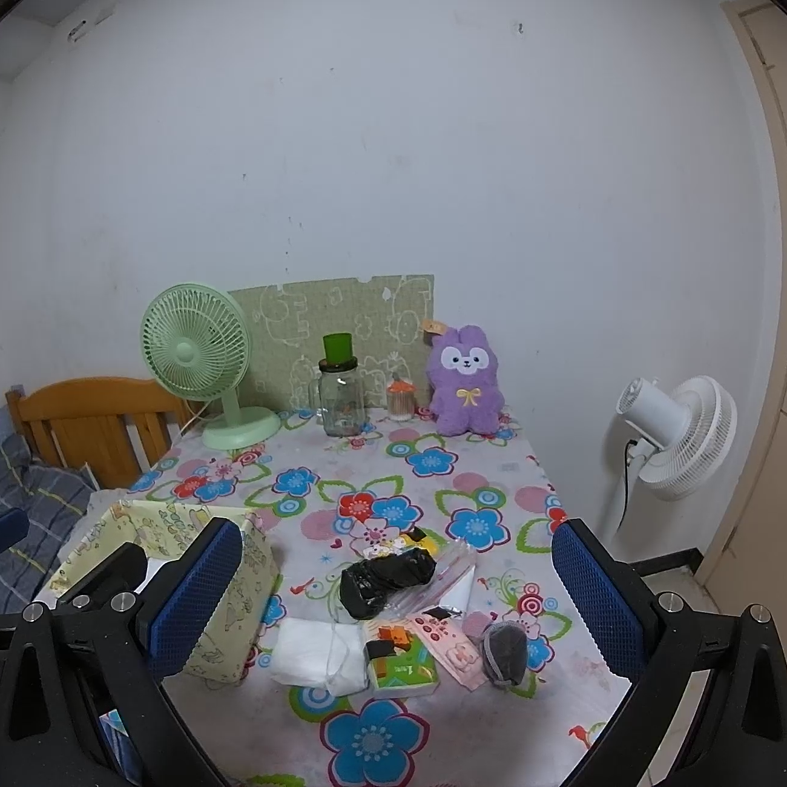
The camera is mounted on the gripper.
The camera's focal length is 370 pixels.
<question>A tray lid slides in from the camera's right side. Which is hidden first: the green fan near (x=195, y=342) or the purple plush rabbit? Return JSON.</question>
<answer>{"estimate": "the purple plush rabbit"}</answer>
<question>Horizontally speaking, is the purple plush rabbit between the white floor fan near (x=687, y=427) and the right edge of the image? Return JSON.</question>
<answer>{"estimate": "no"}</answer>
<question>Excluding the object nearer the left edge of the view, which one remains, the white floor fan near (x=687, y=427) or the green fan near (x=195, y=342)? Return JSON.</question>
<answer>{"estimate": "the white floor fan"}</answer>
